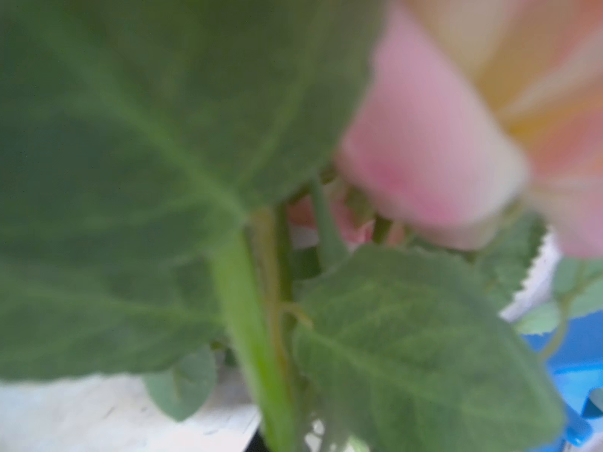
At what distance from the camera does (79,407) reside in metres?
0.069

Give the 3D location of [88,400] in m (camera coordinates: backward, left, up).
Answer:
(-0.069, 0.055, -0.042)

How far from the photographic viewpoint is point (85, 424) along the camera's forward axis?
0.231 ft

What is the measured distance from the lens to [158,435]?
0.079 meters

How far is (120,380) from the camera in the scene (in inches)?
2.77

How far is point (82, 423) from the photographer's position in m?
0.070

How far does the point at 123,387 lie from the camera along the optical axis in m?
0.071

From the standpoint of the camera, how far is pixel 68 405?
0.068 meters

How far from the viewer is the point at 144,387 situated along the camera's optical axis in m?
0.073

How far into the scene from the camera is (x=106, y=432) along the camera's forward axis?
0.073 m
